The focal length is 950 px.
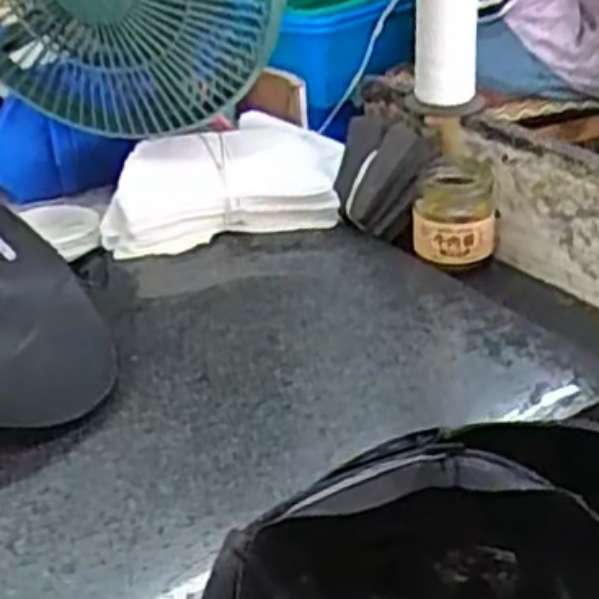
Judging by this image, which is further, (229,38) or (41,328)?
(229,38)

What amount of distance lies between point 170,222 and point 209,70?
0.381 ft

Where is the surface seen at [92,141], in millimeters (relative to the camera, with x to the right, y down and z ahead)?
(-169, -129, 814)

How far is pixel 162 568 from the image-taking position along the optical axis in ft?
1.438

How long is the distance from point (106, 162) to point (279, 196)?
18.6 centimetres

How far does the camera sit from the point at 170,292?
2.452 feet

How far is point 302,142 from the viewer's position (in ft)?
2.688

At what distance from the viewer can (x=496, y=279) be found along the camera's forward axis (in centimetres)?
69.9

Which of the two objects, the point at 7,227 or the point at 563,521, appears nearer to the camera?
the point at 563,521

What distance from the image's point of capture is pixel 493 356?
0.573 metres

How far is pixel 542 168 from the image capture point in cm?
66.5

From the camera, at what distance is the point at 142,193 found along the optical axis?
2.469 feet

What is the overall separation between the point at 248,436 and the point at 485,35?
1308 mm

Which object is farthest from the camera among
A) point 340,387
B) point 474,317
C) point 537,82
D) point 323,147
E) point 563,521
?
point 537,82

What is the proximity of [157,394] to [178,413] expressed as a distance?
24 millimetres

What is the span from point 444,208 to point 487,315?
10.7 centimetres

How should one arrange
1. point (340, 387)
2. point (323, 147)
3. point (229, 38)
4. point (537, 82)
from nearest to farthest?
1. point (340, 387)
2. point (229, 38)
3. point (323, 147)
4. point (537, 82)

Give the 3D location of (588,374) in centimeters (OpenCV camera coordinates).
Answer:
(17.4, 4.5, 55.6)

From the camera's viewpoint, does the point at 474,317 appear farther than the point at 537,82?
No

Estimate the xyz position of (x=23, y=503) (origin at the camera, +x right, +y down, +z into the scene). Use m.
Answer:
(-0.140, 0.104, 0.488)

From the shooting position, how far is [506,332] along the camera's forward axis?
1.966 feet

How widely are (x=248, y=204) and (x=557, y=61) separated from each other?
1.131 meters

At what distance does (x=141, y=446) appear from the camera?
52.6 centimetres
